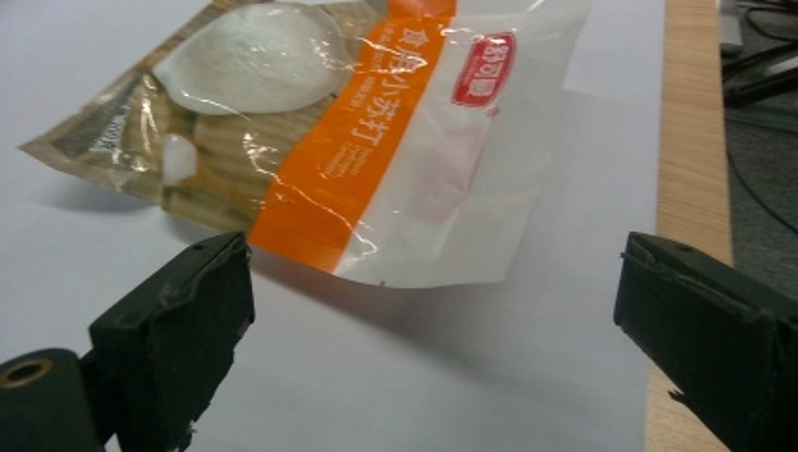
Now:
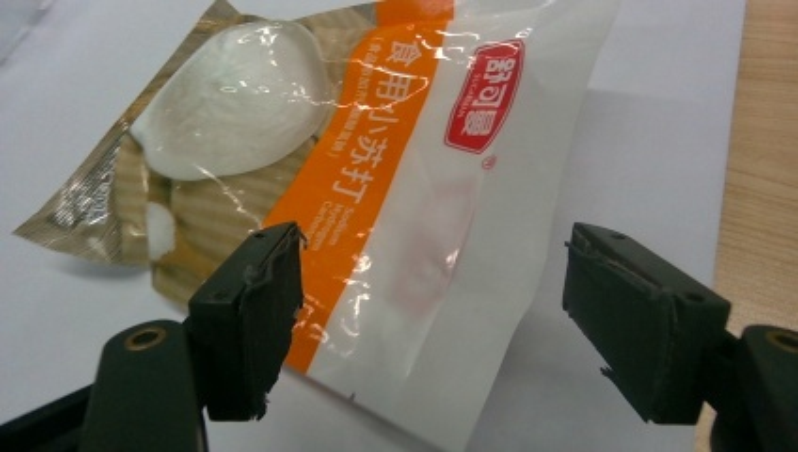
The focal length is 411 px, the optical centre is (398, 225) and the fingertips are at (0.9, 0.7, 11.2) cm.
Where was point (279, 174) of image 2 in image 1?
[302, 118]
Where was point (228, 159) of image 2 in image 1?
[253, 102]
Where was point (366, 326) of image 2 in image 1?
[389, 233]
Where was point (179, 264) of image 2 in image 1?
[199, 187]
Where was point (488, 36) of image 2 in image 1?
[485, 30]
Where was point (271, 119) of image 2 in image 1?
[294, 76]
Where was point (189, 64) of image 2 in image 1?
[212, 27]
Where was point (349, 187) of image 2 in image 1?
[366, 133]
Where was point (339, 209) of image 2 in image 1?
[359, 149]
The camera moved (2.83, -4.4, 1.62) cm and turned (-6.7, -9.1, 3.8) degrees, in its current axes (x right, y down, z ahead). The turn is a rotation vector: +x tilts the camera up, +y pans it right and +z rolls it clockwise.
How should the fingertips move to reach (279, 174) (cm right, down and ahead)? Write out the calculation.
Match in image 1: (302, 118)
Lens distortion: small
Without the rotation = (302, 118) rotated by (6.7, 9.1, -3.8) degrees = (358, 73)
Parallax in y = 73 - 174 = -101 px
Pixels from centre = 73 - 225 = -152 px
Depth = (focal length * move down - pixels from centre * move ahead) / parallax = (411 * (-4.4) - (-152) * 1.62) / (-101) = (-1808.4 - (-246.24)) / (-101) = -1562.16 / (-101) = 15.5 cm
Right of the camera = (x - centre x) * depth / focal length = (279 - 398) * 15.5 / 411 = -4.5 cm
Down from the camera = (y - centre y) * depth / focal length = (174 - 225) * 15.5 / 411 = -1.9 cm
Offset = (right, down, depth) - fingertips = (-4.5, -1.9, 15.5) - (0.9, 0.7, 11.2) = (-5.4, -2.6, 4.3) cm
If I closed now, would that point be between the fingertips? no
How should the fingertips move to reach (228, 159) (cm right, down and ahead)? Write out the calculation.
Match in image 1: (253, 102)
Lens distortion: small
Without the rotation = (253, 102) rotated by (6.7, 9.1, -3.8) degrees = (310, 62)
Parallax in y = 62 - 159 = -97 px
Pixels from centre = 62 - 225 = -163 px
Depth = (focal length * move down - pixels from centre * move ahead) / parallax = (411 * (-4.4) - (-163) * 1.62) / (-97) = (-1808.4 - (-264.06)) / (-97) = -1544.34 / (-97) = 15.9 cm
Right of the camera = (x - centre x) * depth / focal length = (228 - 398) * 15.9 / 411 = -6.6 cm
Down from the camera = (y - centre y) * depth / focal length = (159 - 225) * 15.9 / 411 = -2.6 cm
Offset = (right, down, depth) - fingertips = (-6.6, -2.6, 15.9) - (0.9, 0.7, 11.2) = (-7.5, -3.3, 4.7) cm
If I closed now, would that point be between the fingertips? no
